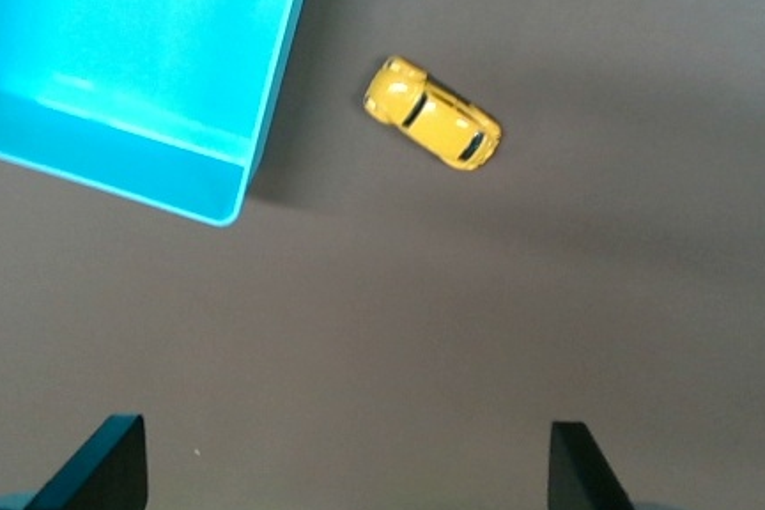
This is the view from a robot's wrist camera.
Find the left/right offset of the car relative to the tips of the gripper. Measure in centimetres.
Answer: 4.1 cm to the right or so.
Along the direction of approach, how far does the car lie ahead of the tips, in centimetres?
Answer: Around 34.5 cm to go.
